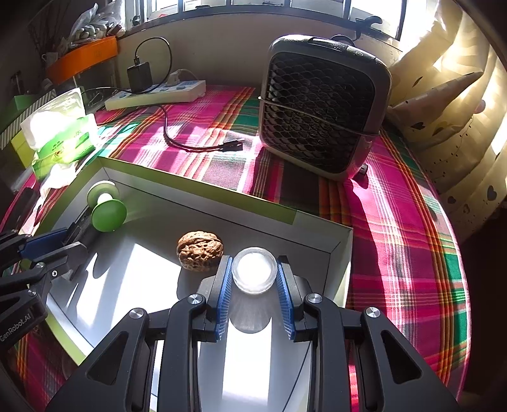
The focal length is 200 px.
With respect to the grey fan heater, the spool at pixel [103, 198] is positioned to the left in the frame.
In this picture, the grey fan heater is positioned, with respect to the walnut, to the right.
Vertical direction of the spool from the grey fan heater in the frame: down
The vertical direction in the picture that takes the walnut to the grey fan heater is up.
